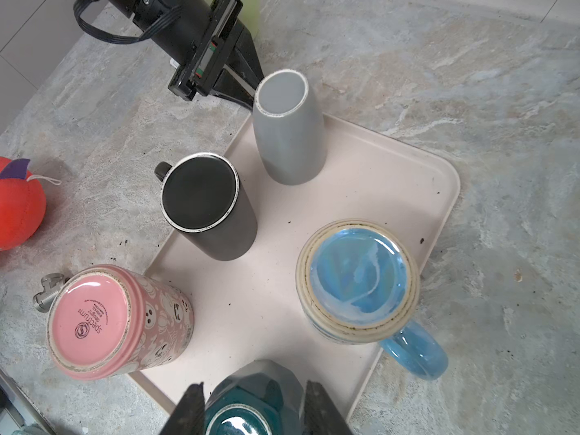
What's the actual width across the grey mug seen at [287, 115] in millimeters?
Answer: 75
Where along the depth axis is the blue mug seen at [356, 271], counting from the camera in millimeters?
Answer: 192
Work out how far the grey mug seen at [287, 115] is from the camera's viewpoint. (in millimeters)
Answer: 270
